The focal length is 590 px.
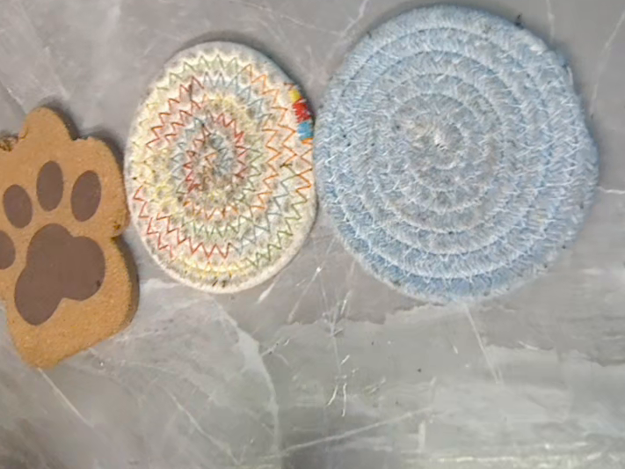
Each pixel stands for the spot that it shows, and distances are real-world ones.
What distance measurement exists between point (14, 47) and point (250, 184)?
0.174 metres

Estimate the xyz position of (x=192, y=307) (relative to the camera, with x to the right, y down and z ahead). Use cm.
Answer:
(-5.7, 3.1, 28.7)

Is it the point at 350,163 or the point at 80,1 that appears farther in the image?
the point at 80,1

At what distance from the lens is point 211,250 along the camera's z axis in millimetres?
272

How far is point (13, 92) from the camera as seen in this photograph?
331 mm

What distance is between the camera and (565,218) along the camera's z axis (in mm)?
205

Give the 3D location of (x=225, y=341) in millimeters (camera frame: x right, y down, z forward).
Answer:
(-40, 45, 280)

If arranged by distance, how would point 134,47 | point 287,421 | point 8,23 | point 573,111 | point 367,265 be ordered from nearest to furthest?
1. point 573,111
2. point 367,265
3. point 287,421
4. point 134,47
5. point 8,23

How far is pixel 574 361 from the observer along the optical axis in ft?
0.707

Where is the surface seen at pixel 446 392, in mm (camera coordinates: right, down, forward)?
(53, 56, 237)

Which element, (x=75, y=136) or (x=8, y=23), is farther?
(x=8, y=23)

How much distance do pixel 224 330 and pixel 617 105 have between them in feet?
0.610

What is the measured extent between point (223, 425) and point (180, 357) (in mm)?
36

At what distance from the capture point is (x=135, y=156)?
0.287 m

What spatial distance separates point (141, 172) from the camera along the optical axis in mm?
286

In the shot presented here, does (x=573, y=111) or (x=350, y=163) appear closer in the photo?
(x=573, y=111)

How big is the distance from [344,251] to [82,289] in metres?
0.143

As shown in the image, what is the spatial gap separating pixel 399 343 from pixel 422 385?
0.69 inches

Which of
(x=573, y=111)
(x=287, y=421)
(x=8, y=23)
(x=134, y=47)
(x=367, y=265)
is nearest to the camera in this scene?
(x=573, y=111)

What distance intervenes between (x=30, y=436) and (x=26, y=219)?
112 mm

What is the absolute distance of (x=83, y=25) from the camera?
30.6 centimetres

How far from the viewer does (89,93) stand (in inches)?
12.08

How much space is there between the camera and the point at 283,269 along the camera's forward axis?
10.40 inches
